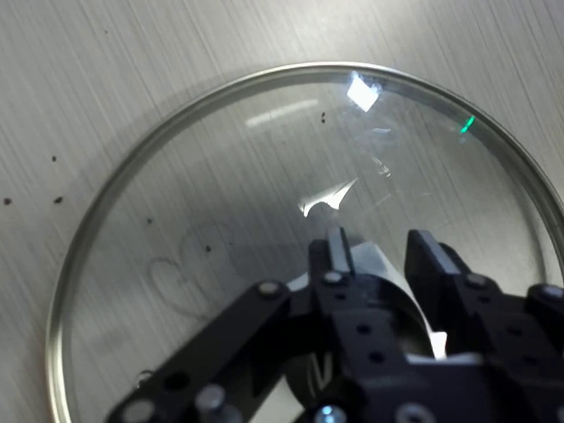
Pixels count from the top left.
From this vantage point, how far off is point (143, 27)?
Its depth is about 20.7 centimeters.
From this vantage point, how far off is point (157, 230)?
Its depth is about 20.9 centimeters.
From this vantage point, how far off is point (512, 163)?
Its depth is about 22.2 centimeters.
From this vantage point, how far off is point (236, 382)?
Its depth is about 9.6 centimeters.
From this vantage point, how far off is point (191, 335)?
Its depth is about 21.1 centimeters.
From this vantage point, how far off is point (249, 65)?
Its depth is about 21.1 centimeters.
